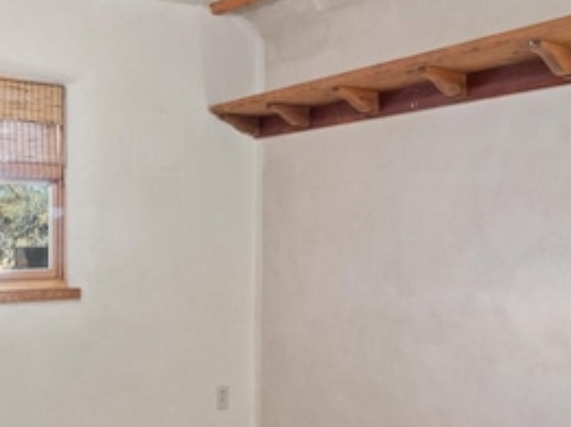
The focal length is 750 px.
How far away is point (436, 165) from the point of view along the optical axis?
10.1 feet

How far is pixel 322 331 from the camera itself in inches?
138

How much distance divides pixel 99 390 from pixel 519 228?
73.0 inches

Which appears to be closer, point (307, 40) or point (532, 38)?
point (532, 38)

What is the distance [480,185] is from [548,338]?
61 cm

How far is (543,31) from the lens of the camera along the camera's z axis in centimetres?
243

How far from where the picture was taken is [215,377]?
3.67 meters

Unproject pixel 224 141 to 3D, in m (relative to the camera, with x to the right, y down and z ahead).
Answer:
(-0.32, -0.35, 3.74)

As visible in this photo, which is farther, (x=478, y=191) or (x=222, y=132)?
(x=222, y=132)

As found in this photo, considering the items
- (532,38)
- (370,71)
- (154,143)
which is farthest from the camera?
(154,143)

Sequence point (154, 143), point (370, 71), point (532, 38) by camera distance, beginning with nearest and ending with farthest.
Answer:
point (532, 38) < point (370, 71) < point (154, 143)

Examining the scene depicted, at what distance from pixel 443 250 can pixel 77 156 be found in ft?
5.21

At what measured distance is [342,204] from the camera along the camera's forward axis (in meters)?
3.44

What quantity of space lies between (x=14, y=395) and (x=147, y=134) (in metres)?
1.32

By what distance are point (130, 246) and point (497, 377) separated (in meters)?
1.64

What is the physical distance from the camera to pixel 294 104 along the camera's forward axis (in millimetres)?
3463

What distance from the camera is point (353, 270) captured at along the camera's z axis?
3380 millimetres

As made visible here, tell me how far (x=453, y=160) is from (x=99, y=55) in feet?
5.18

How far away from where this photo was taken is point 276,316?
373 cm

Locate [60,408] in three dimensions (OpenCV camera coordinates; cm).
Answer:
(-98, 85, 308)

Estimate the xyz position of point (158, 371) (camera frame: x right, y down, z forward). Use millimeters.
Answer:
(-605, 749, 3442)

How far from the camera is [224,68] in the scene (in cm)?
376

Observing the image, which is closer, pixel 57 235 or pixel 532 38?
pixel 532 38
